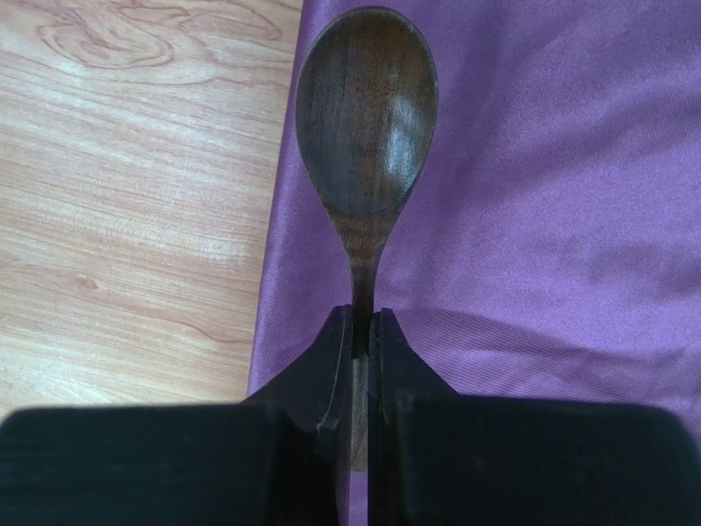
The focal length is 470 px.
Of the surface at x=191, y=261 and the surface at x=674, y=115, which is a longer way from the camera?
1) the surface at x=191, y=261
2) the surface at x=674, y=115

1

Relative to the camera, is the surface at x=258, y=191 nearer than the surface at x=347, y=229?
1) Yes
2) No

2

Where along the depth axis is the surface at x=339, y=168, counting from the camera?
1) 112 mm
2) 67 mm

1

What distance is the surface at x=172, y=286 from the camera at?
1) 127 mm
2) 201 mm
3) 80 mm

2

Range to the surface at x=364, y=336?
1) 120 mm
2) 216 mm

1

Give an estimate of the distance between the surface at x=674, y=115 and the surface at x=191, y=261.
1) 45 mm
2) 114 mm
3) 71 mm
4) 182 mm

4

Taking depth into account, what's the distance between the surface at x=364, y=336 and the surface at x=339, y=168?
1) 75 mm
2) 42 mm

2

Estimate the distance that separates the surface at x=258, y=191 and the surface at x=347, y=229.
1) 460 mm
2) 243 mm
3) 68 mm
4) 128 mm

3

